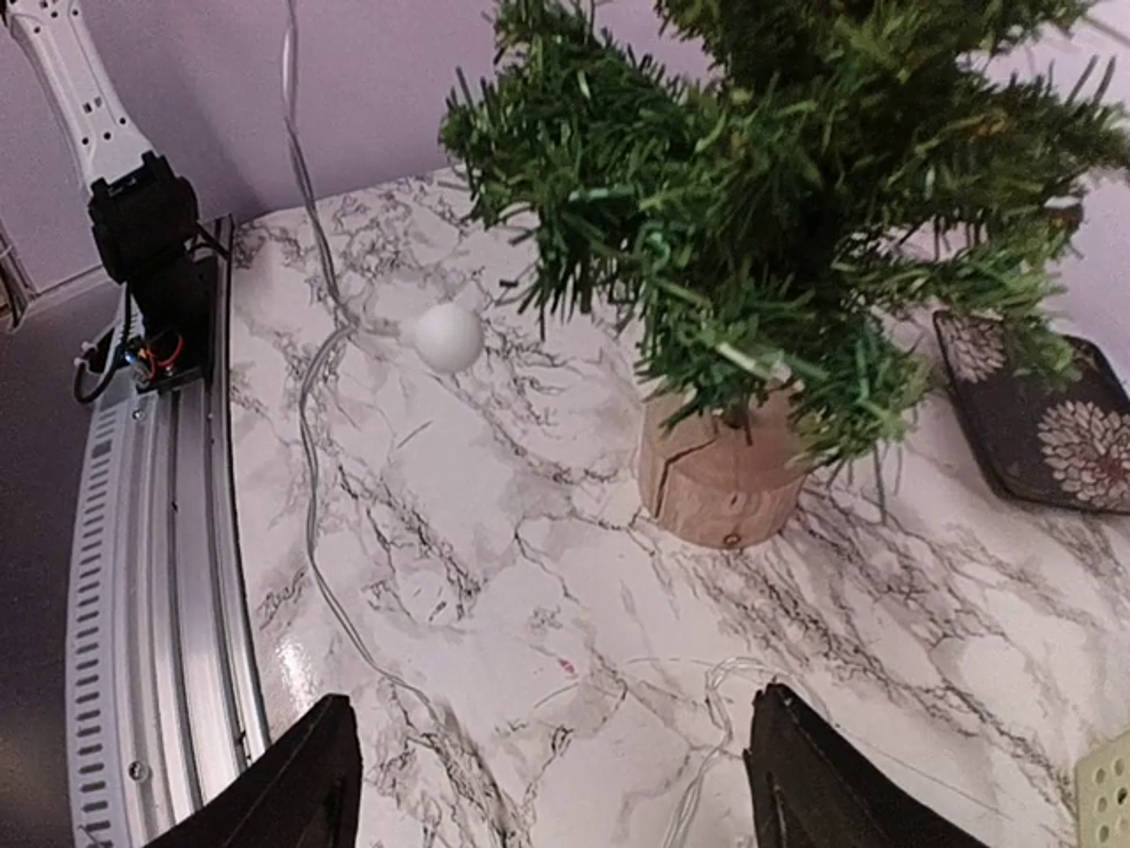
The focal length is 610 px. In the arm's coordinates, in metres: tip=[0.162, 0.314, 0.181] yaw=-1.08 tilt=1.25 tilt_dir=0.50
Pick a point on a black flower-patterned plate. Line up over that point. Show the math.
Black flower-patterned plate: at (1049, 442)
Spot straight below the gripper: (566, 836)
Gap right in the picture: about 0.354 m
Gap up in the picture: about 0.194 m
Picture right, in the arm's axes = (cos(yaw), sin(yaw)) = (cos(-1.08), sin(-1.08)) = (0.471, -0.882)
Picture up, in the arm's axes = (-sin(yaw), cos(yaw)) = (0.882, 0.471)
Move = gap right * picture right + gap up * picture up = 0.354 * (0.471, -0.882) + 0.194 * (0.882, 0.471) = (0.338, -0.221) m
New position = tip + move = (0.162, 0.314) + (0.338, -0.221) = (0.500, 0.093) m
Distance to move = sqrt(0.338^2 + (-0.221)^2) = 0.404 m
Already lined up (within 0.02 m)? 0.404 >= 0.02, so no
